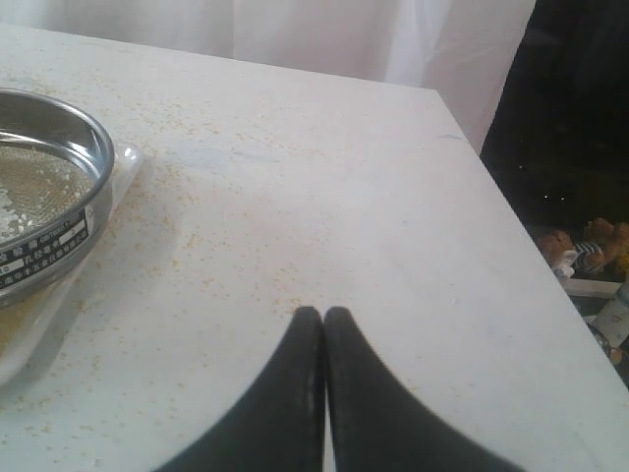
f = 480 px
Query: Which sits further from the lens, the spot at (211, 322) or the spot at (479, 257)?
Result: the spot at (479, 257)
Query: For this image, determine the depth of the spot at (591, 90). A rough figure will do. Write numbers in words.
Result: one thousand six hundred seventy-eight millimetres
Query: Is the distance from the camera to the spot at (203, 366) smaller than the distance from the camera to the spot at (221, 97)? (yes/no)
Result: yes
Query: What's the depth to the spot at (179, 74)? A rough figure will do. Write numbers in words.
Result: six hundred eight millimetres
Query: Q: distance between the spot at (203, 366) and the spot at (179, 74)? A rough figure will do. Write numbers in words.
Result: four hundred thirty-one millimetres
